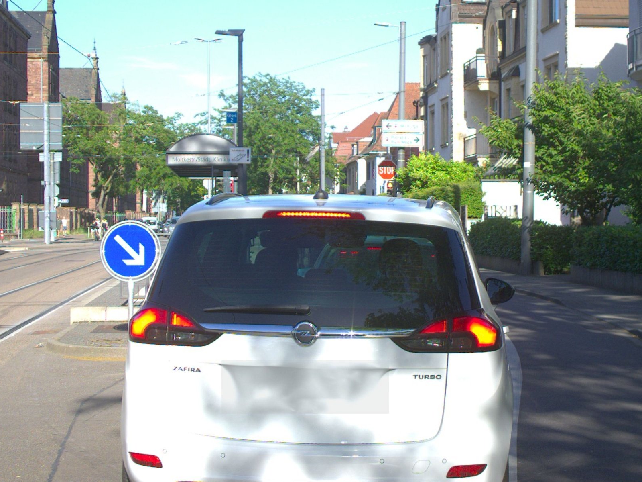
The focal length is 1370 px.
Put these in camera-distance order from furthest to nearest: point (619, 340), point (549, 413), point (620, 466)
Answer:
point (619, 340), point (549, 413), point (620, 466)

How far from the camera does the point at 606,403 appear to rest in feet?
39.0

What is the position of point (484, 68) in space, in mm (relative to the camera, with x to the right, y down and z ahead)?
(7715, -8097, 65186)

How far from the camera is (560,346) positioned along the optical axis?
16859 millimetres

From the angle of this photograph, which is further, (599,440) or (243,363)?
(599,440)

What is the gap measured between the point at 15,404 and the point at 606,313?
1352 centimetres

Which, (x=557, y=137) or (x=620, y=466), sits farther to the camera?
(x=557, y=137)

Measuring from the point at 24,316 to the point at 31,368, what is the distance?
685 cm

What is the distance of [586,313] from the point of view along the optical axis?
75.6 ft

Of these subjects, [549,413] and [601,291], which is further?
[601,291]

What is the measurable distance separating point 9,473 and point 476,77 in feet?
198

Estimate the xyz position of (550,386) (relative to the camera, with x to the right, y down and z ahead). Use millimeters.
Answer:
(2181, 1368, 13087)

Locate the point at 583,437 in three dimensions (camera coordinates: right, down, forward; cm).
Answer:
(192, 142, 1010)

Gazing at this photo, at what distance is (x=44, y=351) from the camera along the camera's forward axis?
15.2 m

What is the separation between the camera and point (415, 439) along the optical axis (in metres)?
5.80

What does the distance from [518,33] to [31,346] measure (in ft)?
163

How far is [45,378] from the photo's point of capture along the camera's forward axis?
1288 centimetres

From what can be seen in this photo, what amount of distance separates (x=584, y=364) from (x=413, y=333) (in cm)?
945

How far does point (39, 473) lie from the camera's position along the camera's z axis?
8.14m

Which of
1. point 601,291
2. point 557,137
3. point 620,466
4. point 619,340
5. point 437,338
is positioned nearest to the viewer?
point 437,338

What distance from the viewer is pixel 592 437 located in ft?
33.3

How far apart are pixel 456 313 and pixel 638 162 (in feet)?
81.9

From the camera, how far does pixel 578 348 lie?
16.8 m
